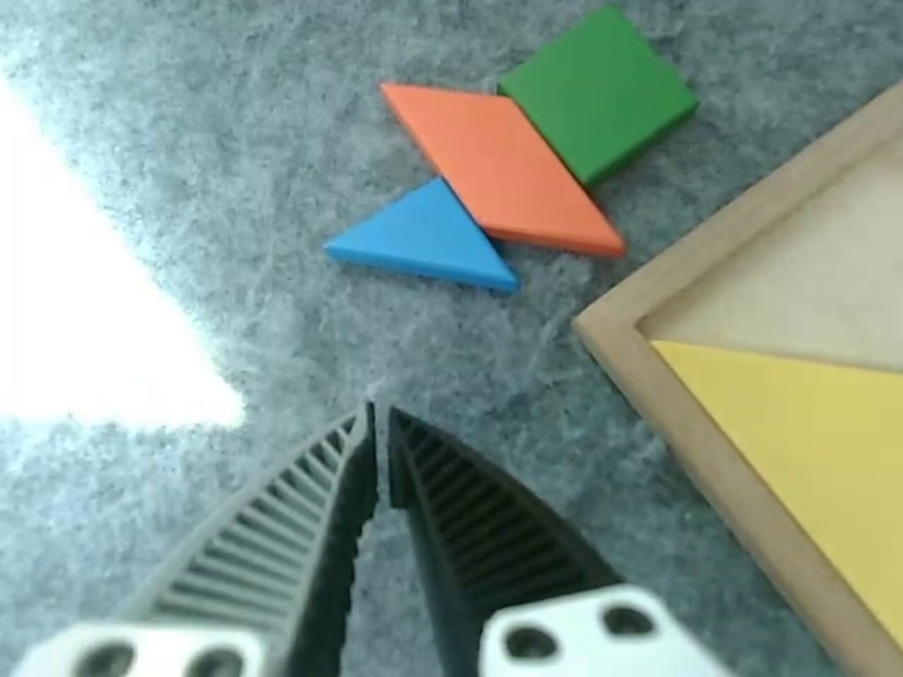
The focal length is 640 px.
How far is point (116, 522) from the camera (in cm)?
13.6
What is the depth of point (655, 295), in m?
0.137
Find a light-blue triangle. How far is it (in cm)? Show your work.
Location: (423, 240)
Endpoints: (419, 276), (436, 179)
Size in pixels = √((436 - 419)² + (276 - 179)²) = 98 px
Actual size ≈ 2.2 cm
Distance from the camera = focal length · actual size / size in pixels = 640 · 2.2 / 98 = 14.4 cm
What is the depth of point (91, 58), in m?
0.162
